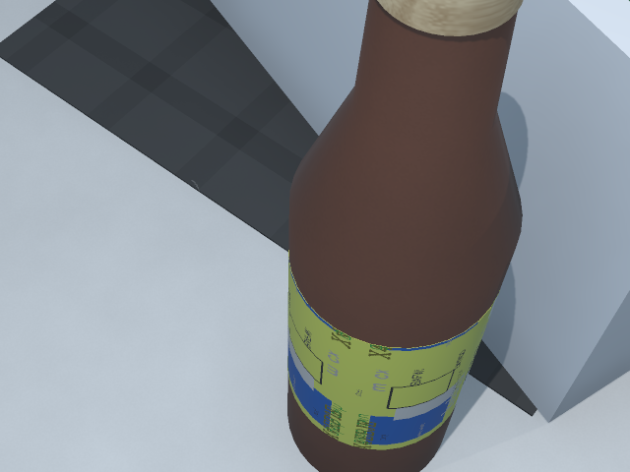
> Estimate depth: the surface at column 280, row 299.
about 39.2 cm
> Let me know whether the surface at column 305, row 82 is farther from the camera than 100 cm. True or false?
false
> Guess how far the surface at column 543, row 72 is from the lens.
about 26.8 cm
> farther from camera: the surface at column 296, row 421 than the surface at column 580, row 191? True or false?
true
